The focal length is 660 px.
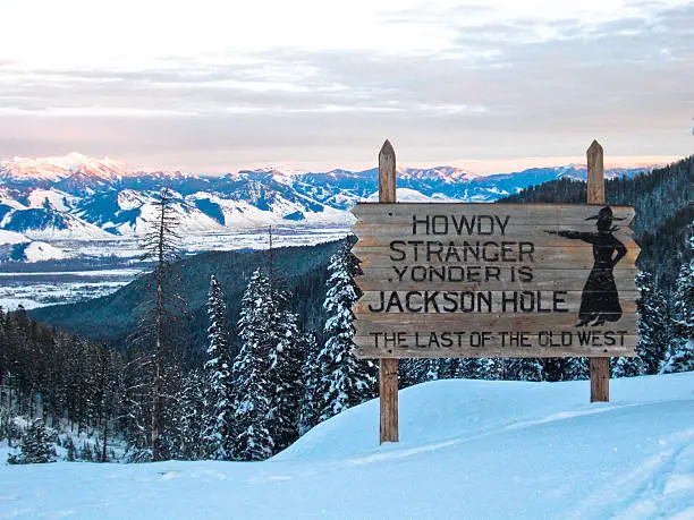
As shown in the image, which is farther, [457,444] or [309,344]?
[309,344]

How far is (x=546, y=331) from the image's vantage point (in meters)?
10.3

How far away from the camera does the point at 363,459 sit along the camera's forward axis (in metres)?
8.71

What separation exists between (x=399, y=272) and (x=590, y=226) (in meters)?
3.15

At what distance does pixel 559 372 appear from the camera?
34.0m

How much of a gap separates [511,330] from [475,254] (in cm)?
129

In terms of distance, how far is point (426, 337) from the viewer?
10.1 m

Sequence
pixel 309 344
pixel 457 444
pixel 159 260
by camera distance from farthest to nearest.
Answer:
pixel 309 344, pixel 159 260, pixel 457 444

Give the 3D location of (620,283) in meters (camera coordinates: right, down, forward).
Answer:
(4.31, 0.37, 10.46)

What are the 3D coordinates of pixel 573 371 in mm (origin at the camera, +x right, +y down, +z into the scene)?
(11532, 5665, 33875)

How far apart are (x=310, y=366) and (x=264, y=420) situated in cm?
454

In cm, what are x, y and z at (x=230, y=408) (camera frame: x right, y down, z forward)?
(-573, 733, 3278)

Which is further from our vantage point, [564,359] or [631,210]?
[564,359]

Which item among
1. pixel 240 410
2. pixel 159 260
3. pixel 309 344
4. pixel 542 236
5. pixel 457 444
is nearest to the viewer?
pixel 457 444

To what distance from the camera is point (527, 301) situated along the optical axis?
10.3 m

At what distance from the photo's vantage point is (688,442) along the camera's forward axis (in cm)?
662

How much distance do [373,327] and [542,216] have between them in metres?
3.17

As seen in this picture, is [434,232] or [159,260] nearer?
[434,232]

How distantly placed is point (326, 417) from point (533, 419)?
18.8m

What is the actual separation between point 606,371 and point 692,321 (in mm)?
17078

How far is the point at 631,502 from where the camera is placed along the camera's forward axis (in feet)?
17.5

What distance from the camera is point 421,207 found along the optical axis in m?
10.1

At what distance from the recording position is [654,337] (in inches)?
1463
